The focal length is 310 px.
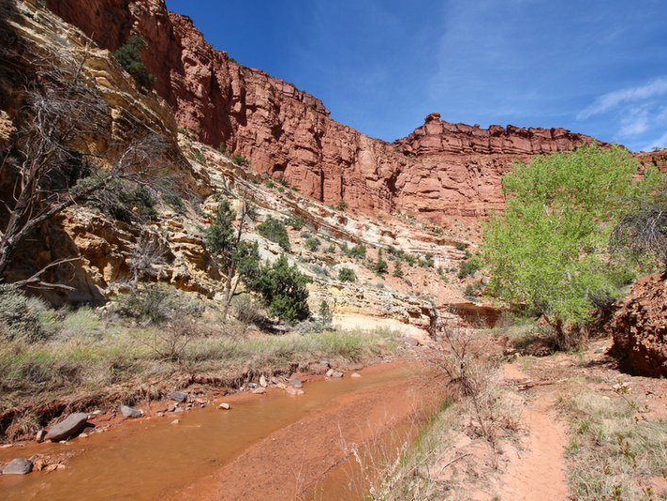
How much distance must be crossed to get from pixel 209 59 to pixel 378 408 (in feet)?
180

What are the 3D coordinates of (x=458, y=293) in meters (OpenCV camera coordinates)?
(14.63, 4.99, 36.32)

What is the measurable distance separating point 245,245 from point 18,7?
1284 cm

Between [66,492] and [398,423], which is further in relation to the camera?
[398,423]

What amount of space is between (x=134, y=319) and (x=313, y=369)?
203 inches

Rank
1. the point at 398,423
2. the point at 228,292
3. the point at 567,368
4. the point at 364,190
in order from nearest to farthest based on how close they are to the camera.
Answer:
1. the point at 398,423
2. the point at 567,368
3. the point at 228,292
4. the point at 364,190

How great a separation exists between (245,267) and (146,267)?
4078 mm

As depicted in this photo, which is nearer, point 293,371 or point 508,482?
point 508,482

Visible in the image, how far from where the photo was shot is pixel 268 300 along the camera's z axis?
48.0ft

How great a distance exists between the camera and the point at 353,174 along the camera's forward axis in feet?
195

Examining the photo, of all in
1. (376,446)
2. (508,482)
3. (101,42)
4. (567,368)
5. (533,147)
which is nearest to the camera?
(508,482)

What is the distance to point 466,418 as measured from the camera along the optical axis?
449 centimetres

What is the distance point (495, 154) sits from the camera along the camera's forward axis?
68684 mm

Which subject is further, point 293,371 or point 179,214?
point 179,214

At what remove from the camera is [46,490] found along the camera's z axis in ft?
9.71

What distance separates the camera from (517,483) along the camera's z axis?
289 cm

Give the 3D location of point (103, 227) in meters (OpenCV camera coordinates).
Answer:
(-7.18, -0.72, 9.58)

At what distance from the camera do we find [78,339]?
5.85 metres

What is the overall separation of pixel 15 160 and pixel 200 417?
750 cm

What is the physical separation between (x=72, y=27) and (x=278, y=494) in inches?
843

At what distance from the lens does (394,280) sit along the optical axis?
33391mm

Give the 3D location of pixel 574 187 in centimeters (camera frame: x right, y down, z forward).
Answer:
(904, -237, 1165)

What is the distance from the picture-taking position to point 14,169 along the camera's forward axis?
7368mm
